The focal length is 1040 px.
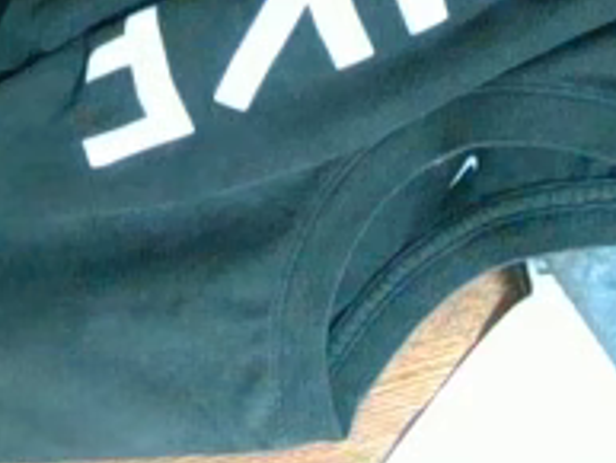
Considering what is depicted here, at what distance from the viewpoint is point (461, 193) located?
0.40 m

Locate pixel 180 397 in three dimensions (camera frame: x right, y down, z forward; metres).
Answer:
(-0.052, 0.066, 0.425)

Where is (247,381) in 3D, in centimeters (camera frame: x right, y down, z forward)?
(-2.5, 5.9, 42.4)

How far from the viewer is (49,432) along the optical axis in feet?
1.42

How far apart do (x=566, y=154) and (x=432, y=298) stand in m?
0.07

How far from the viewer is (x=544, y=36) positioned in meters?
0.38

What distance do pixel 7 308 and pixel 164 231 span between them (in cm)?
7.4

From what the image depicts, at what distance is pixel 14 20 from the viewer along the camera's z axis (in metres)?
0.41

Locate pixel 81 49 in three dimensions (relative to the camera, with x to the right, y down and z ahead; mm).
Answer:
(-89, -71, 397)

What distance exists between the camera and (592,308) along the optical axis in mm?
387

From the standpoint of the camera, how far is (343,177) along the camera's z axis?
389 mm

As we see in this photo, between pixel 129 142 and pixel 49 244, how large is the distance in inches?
2.36

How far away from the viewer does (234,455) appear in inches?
16.98

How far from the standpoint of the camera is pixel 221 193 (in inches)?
15.60

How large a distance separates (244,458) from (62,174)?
136 mm

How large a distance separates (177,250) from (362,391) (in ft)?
0.30

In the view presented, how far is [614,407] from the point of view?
42.6cm

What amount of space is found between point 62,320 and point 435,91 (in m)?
0.18
